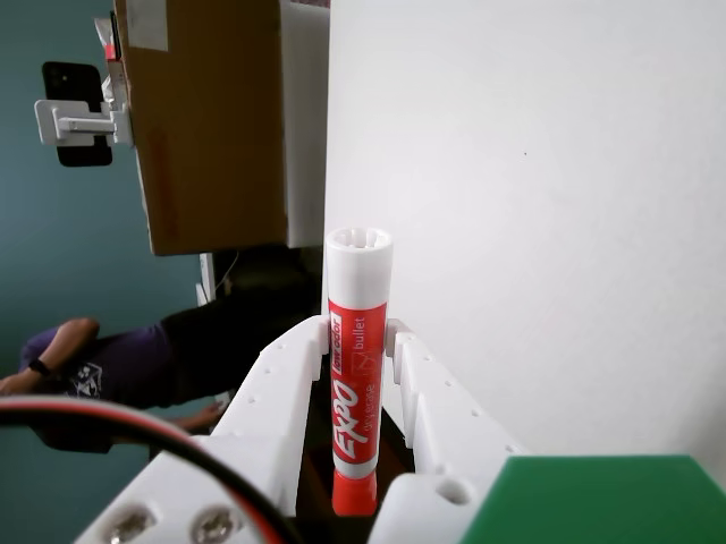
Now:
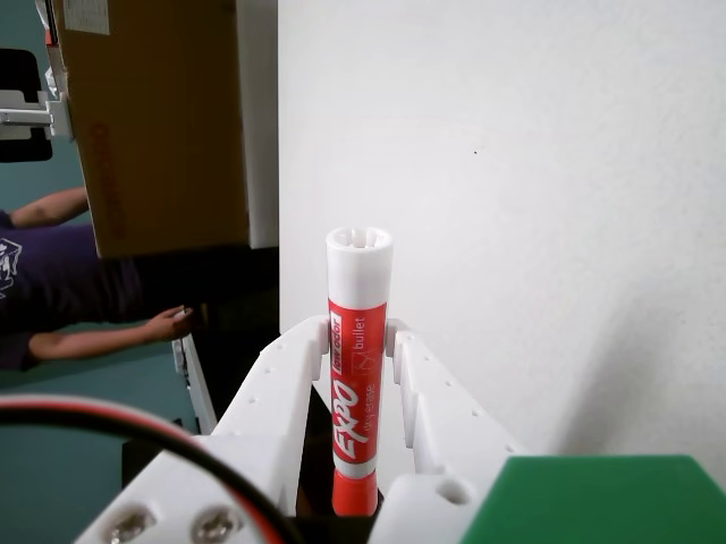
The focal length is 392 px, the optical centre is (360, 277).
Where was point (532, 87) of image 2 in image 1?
[573, 99]
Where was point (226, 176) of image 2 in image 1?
[267, 180]
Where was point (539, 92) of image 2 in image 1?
[579, 103]
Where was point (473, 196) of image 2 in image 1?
[519, 191]
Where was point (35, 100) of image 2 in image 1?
[98, 110]
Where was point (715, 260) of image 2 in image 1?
out of view
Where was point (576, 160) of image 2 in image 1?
[611, 158]
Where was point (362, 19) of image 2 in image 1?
[417, 40]
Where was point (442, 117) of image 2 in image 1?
[492, 124]
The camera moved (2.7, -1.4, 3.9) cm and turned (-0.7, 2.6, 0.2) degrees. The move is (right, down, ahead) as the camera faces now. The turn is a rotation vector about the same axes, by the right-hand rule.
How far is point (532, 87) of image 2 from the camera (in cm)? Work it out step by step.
In image 1: (573, 99)
Lens distortion: small
Without the rotation = (573, 99) rotated by (0.7, -2.6, -0.2) degrees = (551, 97)
Disparity in x = 551 − 532 = 19 px
Pixels from centre = 551 − 360 = 191 px
Depth = (focal length × move right − pixels from centre × move ahead) / disparity = (392 × 2.7 − 191 × 3.9) / 19 = (1058.4 − 744.9) / 19 = 313.5 / 19 = 16.5 cm
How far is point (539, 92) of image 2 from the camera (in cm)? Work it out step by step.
In image 1: (579, 103)
Lens distortion: small
Without the rotation = (579, 103) rotated by (0.7, -2.6, -0.2) degrees = (557, 101)
Disparity in x = 557 − 539 = 18 px
Pixels from centre = 557 − 360 = 197 px
Depth = (focal length × move right − pixels from centre × move ahead) / disparity = (392 × 2.7 − 197 × 3.9) / 18 = (1058.4 − 768.3) / 18 = 290.1 / 18 = 16.1 cm
